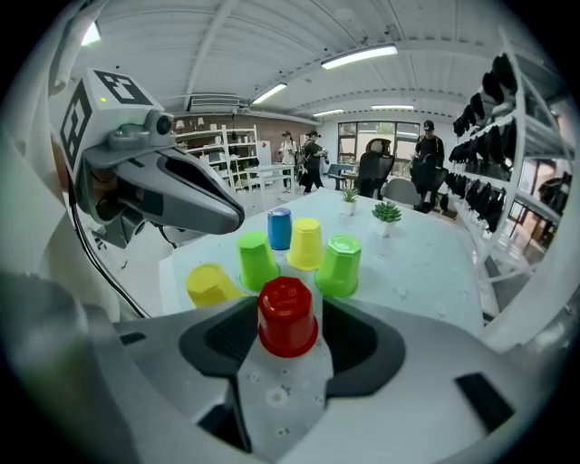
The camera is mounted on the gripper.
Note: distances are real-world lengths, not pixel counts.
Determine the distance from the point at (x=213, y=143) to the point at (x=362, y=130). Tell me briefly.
Around 5.31 m, point to point.
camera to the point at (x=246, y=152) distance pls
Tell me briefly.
4.00 m.
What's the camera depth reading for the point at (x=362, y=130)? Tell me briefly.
Around 4.26 m.
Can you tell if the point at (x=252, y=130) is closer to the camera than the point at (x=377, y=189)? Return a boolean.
False
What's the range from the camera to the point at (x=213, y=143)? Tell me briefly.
About 3.26 m from the camera.
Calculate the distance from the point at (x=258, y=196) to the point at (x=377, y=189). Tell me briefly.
Straight line: 2.88 m.
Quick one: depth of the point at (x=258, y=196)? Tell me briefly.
About 3.53 m from the camera.
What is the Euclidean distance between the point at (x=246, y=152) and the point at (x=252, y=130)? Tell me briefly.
My estimate is 0.75 m.
